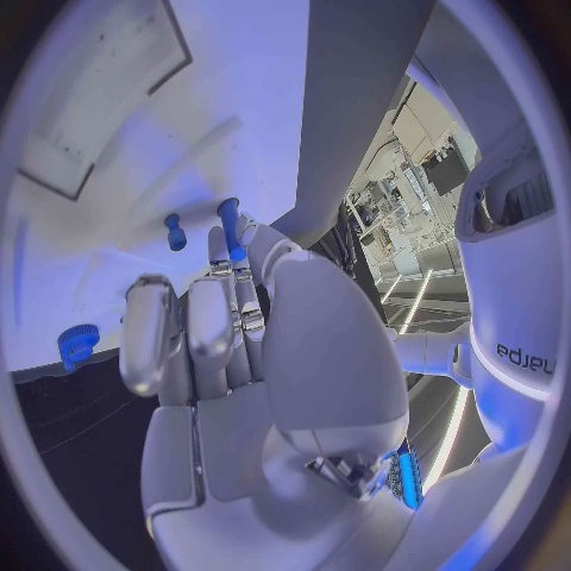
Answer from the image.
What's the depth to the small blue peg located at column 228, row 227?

By my estimate, the small blue peg located at column 228, row 227 is 0.126 meters from the camera.

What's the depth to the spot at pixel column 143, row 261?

By my estimate, the spot at pixel column 143, row 261 is 0.111 meters from the camera.

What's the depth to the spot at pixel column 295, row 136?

By my estimate, the spot at pixel column 295, row 136 is 0.114 meters from the camera.

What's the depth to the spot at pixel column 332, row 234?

By my estimate, the spot at pixel column 332, row 234 is 0.698 meters from the camera.

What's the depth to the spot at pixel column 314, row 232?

By my estimate, the spot at pixel column 314, row 232 is 0.475 meters from the camera.

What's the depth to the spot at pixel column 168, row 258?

By my estimate, the spot at pixel column 168, row 258 is 0.135 meters from the camera.

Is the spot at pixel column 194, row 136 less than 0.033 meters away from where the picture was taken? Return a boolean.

False

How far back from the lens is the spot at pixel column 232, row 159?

In camera coordinates, the spot at pixel column 232, row 159 has a depth of 0.099 meters.

